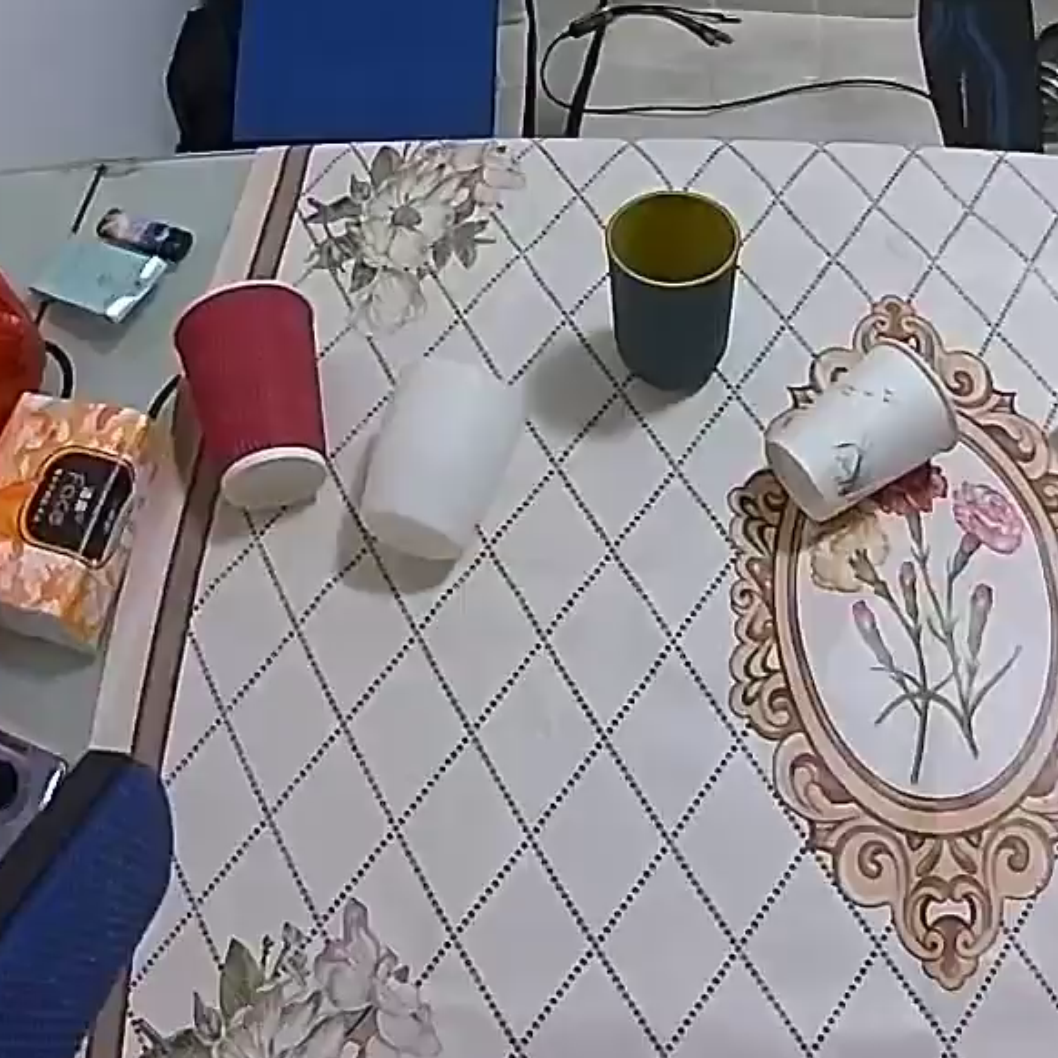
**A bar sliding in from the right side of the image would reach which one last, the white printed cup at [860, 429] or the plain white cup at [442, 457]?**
The plain white cup.

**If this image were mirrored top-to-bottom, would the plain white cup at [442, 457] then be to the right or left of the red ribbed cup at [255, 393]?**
Right.

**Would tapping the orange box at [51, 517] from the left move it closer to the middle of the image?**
Yes.

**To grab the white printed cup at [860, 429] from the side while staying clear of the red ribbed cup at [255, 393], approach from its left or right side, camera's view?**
Right.

